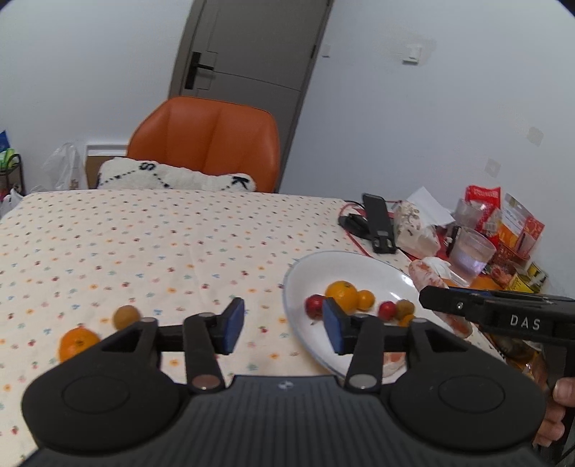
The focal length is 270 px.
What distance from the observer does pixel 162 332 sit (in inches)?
3.69

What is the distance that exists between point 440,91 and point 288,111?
43.74 inches

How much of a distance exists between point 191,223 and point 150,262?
0.11m

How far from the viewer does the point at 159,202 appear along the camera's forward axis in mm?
417

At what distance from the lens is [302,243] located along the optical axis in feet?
1.39

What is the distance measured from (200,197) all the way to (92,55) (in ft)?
4.77

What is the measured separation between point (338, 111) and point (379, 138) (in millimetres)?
379

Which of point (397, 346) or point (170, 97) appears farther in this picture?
point (170, 97)

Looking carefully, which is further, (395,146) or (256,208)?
(395,146)

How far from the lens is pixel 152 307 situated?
0.23 metres

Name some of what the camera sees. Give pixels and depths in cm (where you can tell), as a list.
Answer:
- small brownish fruit [126, 316]: 19.3 cm
- glass [470, 255]
- phone stand [379, 223]: 48.6 cm
- orange chair [208, 143]: 78.1 cm
- tissue pack [413, 229]: 47.4 cm
- spotted tablecloth [143, 245]: 31.2 cm

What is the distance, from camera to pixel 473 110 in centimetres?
70.6

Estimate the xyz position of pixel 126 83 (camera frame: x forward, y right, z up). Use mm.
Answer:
(1166, -932, 917)

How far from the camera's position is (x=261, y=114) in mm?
760

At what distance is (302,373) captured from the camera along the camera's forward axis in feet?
0.71

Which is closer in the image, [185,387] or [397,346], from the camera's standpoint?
[185,387]

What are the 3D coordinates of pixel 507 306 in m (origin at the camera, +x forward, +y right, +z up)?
(0.111, 0.128, -0.038)

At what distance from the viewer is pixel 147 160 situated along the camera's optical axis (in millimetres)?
712
